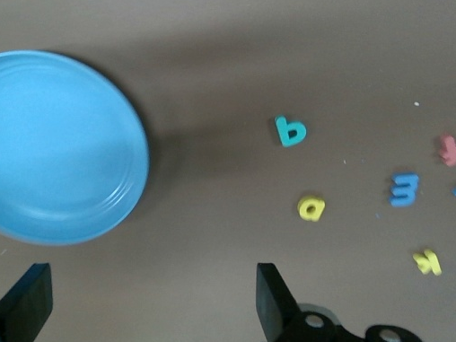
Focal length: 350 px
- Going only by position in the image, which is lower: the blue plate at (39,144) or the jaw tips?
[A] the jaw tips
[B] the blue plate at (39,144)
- [A]
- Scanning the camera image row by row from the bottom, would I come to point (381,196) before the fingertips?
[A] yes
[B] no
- [B]
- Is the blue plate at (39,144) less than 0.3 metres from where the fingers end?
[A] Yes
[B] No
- [A]
